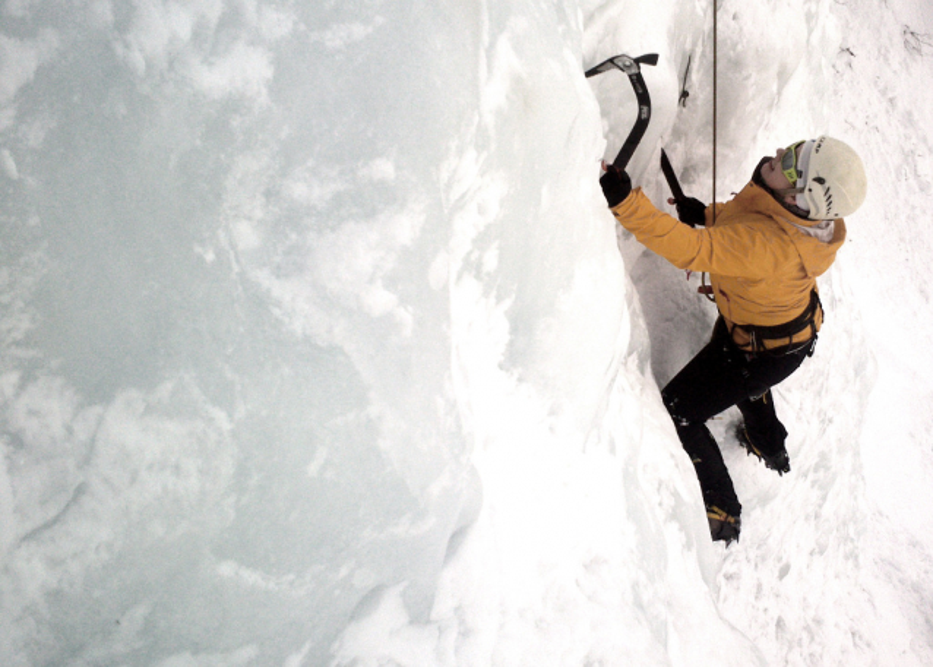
[request] How far into the scene is the ice axe near column 639, row 94, counting from the camera in m? Just the number.
[reply] 2.07
[request] What is the distance between the ice climber near column 749, row 297 and the ice axe near column 639, row 94, measured point to point in m? Just the number.
[reply] 0.79
[request] For this image, determine the depth of the orange jacket. Give it in m. Just the number.
[reply] 2.18
[request] Where along the depth axis is the spot at column 366, row 243, counting from the camera in m? Just the number.
[reply] 1.45
